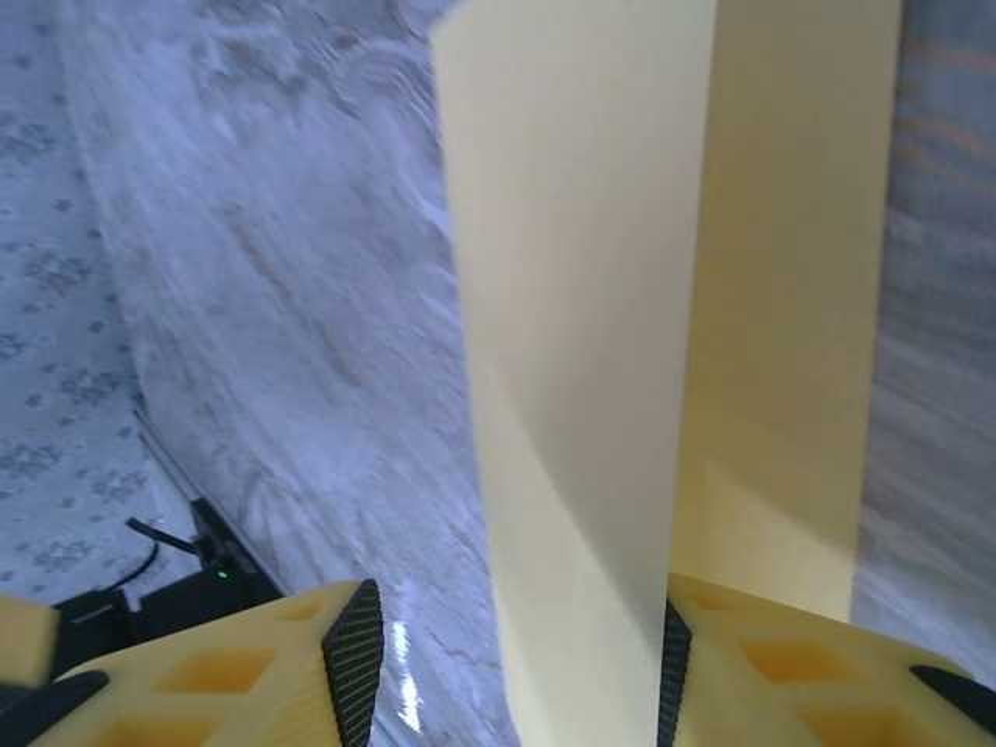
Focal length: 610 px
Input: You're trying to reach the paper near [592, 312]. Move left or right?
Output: right
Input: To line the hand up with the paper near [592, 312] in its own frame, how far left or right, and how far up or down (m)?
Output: right: 0.018m, up: 0.029m
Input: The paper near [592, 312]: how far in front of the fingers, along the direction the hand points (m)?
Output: 0.052m
